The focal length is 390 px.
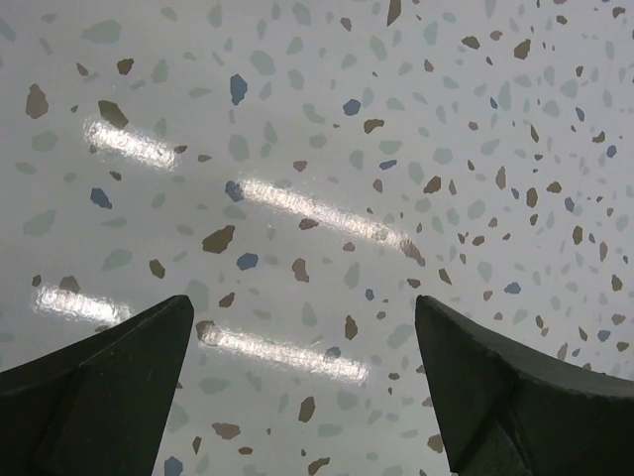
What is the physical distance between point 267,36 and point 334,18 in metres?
0.056

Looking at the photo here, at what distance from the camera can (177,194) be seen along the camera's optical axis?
265mm

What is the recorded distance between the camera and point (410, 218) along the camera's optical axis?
1.062ft

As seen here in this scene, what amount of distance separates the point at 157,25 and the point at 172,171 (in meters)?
0.098

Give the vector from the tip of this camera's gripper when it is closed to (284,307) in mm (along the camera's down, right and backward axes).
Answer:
(26, -21, -143)

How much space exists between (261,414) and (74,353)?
8.79 inches

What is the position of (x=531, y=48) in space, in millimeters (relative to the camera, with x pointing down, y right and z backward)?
(-182, 197, -361)

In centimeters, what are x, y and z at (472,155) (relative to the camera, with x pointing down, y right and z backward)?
(-7.6, 13.2, -34.2)

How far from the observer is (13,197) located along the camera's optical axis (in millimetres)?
235

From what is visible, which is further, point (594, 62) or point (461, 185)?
point (594, 62)

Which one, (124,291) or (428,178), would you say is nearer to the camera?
(124,291)

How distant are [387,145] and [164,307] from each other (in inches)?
9.37

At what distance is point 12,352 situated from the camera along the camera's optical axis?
0.777 ft

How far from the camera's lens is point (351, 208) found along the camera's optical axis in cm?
30.6

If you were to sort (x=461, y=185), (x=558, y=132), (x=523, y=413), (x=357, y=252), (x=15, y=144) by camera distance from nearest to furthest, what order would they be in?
(x=523, y=413) → (x=15, y=144) → (x=357, y=252) → (x=461, y=185) → (x=558, y=132)

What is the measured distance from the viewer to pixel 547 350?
0.377m

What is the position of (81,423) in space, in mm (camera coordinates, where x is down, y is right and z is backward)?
(38, -50, -80)

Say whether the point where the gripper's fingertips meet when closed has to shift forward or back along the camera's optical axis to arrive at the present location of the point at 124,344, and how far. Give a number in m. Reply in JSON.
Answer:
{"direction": "back", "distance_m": 0.051}

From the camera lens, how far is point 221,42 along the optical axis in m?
0.272

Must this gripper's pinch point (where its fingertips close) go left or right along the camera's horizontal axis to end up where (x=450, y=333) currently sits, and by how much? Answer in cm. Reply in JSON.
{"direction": "right", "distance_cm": 4.5}

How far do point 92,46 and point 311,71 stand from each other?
14.8 centimetres

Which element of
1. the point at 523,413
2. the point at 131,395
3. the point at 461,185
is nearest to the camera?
the point at 523,413

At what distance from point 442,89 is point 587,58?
0.181 metres

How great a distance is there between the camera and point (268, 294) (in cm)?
28.7

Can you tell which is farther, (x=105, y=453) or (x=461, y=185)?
(x=461, y=185)

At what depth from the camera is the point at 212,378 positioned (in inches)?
10.85

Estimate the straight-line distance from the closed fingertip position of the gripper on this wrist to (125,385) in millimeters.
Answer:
67
